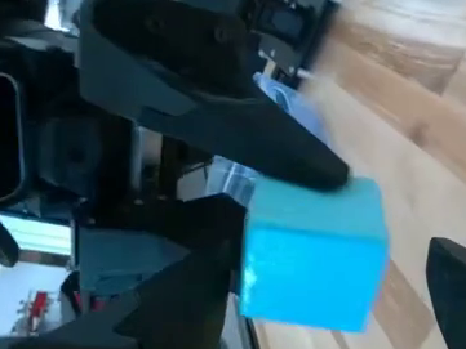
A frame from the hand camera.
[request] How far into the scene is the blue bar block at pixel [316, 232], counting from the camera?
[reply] 0.092 metres.
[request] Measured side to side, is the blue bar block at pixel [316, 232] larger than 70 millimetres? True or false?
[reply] False.
